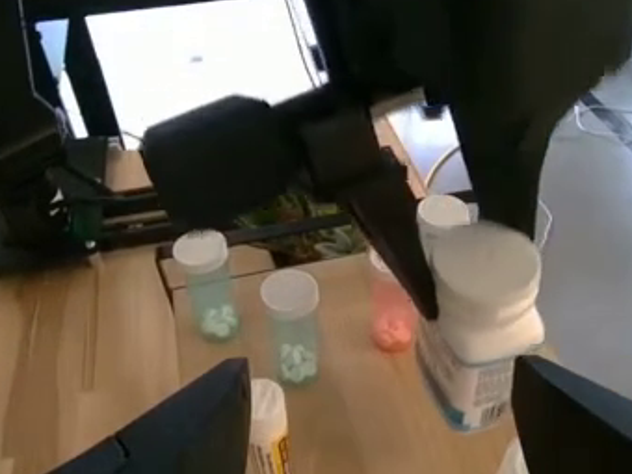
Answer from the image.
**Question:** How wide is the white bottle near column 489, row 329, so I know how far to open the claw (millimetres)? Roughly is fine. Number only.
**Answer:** 38

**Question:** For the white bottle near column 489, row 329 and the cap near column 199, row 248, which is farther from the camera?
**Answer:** cap

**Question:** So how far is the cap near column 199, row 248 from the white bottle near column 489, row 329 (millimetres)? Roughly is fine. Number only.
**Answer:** 153

